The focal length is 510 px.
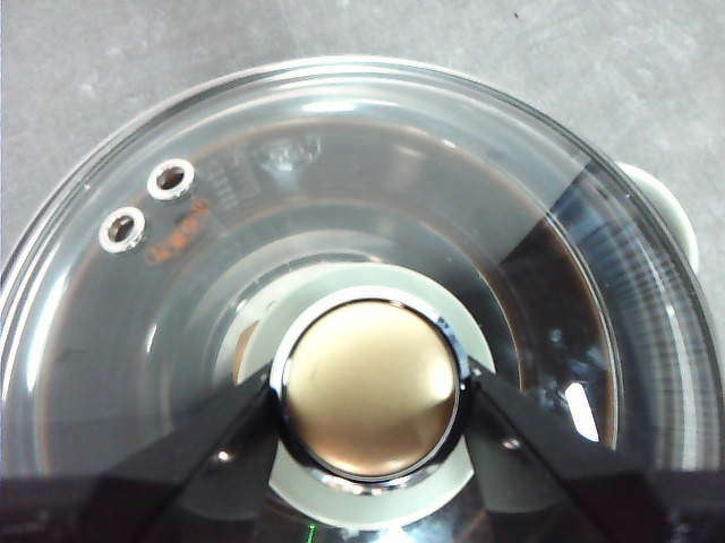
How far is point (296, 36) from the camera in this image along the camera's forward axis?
35.4cm

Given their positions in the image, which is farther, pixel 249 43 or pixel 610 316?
pixel 249 43

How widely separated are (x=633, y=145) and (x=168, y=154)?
12.54 inches

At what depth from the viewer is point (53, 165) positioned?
0.326 meters

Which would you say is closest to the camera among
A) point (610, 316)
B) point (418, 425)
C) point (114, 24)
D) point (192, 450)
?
point (192, 450)

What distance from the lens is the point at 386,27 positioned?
0.360 metres

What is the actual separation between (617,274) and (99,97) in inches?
12.87

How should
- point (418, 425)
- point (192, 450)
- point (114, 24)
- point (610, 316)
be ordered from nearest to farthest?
1. point (192, 450)
2. point (418, 425)
3. point (610, 316)
4. point (114, 24)

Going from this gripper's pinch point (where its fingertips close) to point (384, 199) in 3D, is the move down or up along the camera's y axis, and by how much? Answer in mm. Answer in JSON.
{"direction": "up", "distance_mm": 52}

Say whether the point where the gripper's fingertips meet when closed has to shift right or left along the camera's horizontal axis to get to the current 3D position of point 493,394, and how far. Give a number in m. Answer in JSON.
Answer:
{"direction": "right", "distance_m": 0.026}

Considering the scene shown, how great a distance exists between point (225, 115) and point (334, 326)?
91mm

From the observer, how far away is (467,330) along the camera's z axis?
0.134 metres

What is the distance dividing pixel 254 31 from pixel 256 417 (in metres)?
0.320

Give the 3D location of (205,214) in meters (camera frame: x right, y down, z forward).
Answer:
(-0.054, -0.019, 0.167)

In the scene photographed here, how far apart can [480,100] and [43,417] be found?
0.533 feet

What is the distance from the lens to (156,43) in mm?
343

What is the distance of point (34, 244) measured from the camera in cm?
15.0

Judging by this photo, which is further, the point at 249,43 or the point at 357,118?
the point at 249,43

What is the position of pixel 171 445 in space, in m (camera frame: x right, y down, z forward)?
(-0.034, 0.030, 0.088)

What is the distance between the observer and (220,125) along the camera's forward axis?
0.166 m

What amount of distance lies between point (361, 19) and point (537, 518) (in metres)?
0.352

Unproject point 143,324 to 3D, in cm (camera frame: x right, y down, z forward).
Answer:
(-7.1, 1.6, 16.1)

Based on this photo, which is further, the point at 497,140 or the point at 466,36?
the point at 466,36

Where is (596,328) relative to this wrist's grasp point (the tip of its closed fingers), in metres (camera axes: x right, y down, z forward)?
(0.071, -0.009, 0.031)

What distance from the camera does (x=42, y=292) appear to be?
5.82 inches

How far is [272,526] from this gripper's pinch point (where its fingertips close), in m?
0.053

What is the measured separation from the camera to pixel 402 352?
4.42 inches
